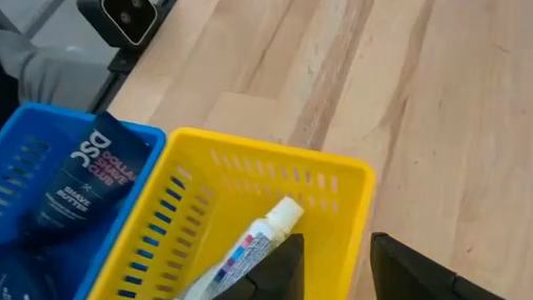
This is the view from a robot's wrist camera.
> Which one, the blue basket @ [43, 131] or the white toothpaste tube @ [268, 232], is closer to the gripper's fingertips?
The white toothpaste tube
> the spot where the blue basket @ [43, 131] is: what camera-relative move (left/right, up/down, forward/back) gets the yellow basket @ [224, 176] there?
121 millimeters to the left, 30 millimeters up, 10 millimeters forward
